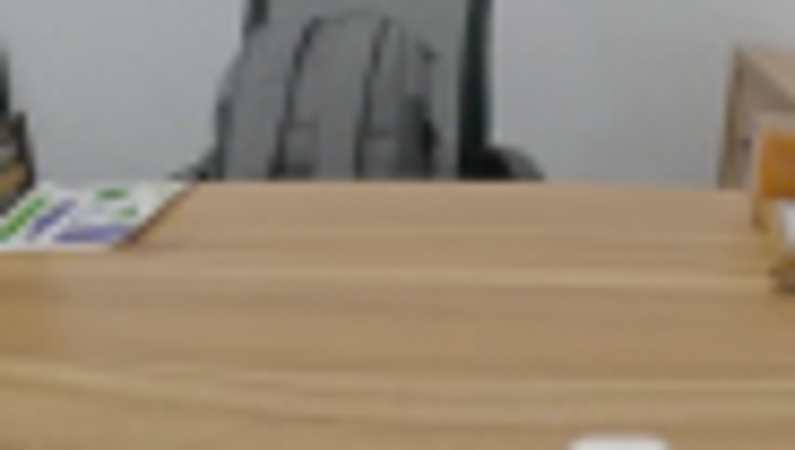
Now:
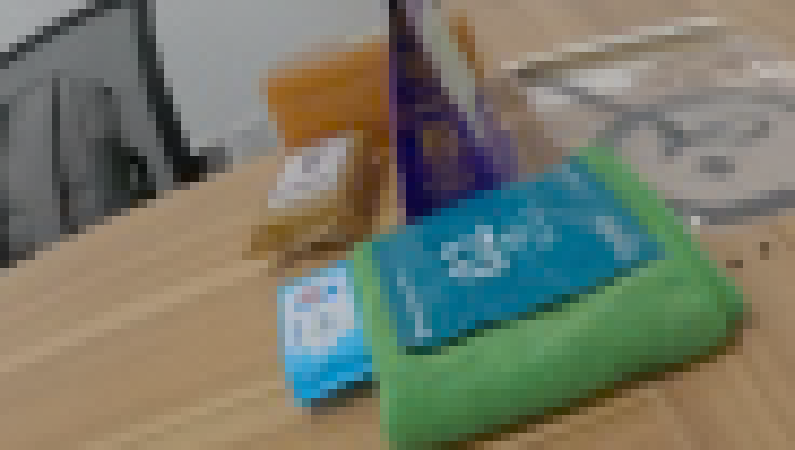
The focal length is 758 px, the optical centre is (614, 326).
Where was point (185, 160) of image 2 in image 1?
[479, 149]
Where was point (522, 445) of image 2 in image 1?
out of view
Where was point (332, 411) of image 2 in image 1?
out of view
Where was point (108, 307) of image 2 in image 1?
[579, 263]
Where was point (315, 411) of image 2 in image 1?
out of view
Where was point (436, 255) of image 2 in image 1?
out of view
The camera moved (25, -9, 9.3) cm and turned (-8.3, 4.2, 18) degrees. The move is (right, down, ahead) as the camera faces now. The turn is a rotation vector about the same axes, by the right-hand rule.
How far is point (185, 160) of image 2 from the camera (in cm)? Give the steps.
In image 1: (479, 149)
Lens distortion: too large to triangulate
Depth ≈ 98.0 cm
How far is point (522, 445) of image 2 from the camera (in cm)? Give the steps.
In image 1: out of view, so can't triangulate
Depth ≈ 28.7 cm
